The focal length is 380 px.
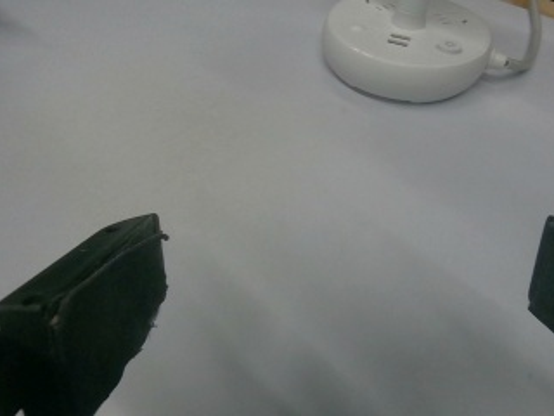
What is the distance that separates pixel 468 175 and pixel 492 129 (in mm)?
50

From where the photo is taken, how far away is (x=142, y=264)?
3.12 inches

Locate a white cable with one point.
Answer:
(534, 39)

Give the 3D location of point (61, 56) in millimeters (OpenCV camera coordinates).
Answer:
(-157, -111, 287)

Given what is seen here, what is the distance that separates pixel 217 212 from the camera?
0.634 ft

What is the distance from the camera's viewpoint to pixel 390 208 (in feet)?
0.629

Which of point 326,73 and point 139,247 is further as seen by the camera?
point 326,73

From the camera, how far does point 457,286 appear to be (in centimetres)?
16.3

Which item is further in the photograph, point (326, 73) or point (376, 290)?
point (326, 73)

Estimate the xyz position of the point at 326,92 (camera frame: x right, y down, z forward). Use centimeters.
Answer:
(3.4, -7.9, 25.6)

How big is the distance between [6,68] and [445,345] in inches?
12.83

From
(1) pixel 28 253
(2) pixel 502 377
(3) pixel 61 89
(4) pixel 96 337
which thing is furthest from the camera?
(3) pixel 61 89

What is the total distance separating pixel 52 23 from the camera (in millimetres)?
317

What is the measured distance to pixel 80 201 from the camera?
0.200 metres

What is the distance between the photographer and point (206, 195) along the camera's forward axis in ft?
0.658

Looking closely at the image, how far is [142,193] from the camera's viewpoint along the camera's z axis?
20.2cm

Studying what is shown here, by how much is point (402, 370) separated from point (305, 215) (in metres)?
0.083

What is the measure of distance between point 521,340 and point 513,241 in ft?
0.166
